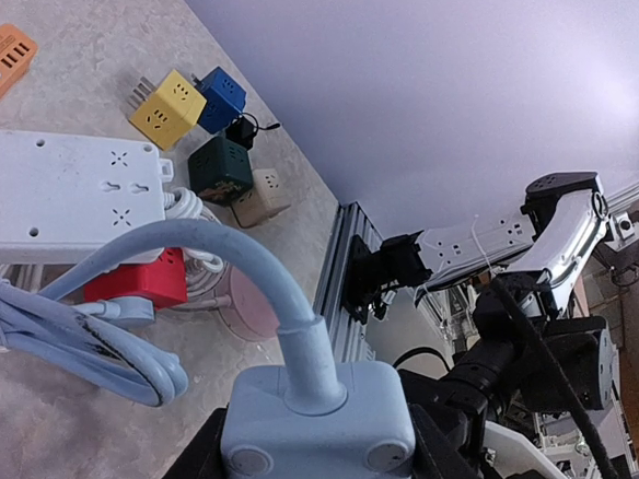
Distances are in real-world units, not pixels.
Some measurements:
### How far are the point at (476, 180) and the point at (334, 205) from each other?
The distance is about 31.9 cm.

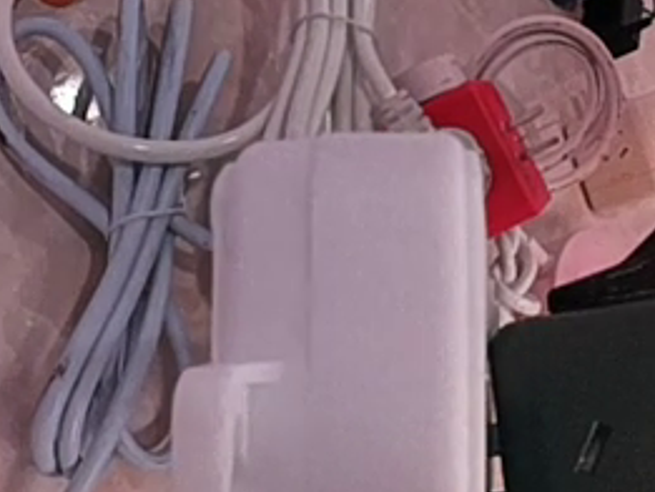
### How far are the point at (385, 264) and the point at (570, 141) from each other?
The distance is about 36.4 cm.

